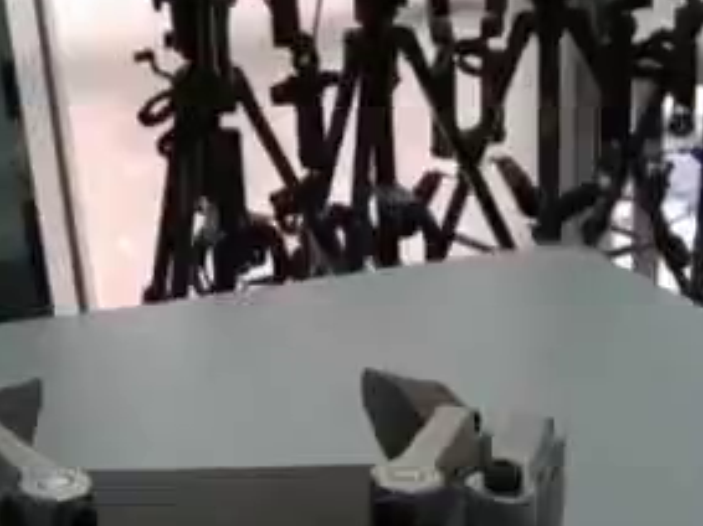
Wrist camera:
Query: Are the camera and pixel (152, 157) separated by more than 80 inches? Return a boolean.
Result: false
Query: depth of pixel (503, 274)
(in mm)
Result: 579 millimeters
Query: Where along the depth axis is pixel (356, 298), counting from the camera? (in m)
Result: 0.548 meters
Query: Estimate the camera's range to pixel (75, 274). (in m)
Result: 1.355 meters
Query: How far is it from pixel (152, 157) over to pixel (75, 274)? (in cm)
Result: 26.5 centimeters
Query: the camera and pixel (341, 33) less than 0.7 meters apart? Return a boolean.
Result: false
